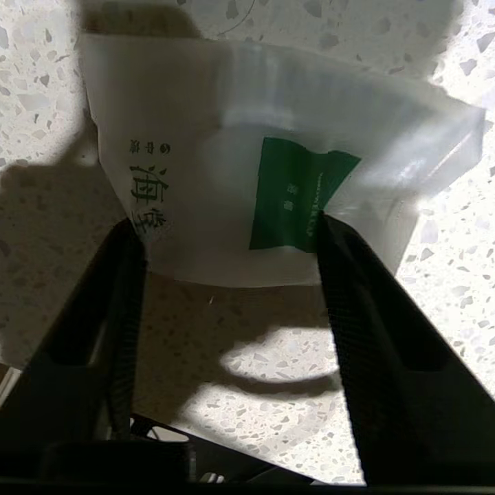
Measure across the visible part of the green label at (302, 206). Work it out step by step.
True size ≈ 2.8 cm
Endpoints: (297, 247), (311, 152)
Size in the image = √((311 - 297)² + (247 - 152)²) = 96 px
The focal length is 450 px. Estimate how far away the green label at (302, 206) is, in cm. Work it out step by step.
Depth = focal length × true size / size in the image = 450 × 2.8 / 96 = 13.1 cm
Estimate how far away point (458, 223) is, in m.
0.129
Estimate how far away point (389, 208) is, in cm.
13.0
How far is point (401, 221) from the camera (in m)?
0.131
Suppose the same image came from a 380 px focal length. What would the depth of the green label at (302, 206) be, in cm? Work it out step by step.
Depth = focal length × true size / size in the image = 380 × 2.8 / 96 = 11.1 cm
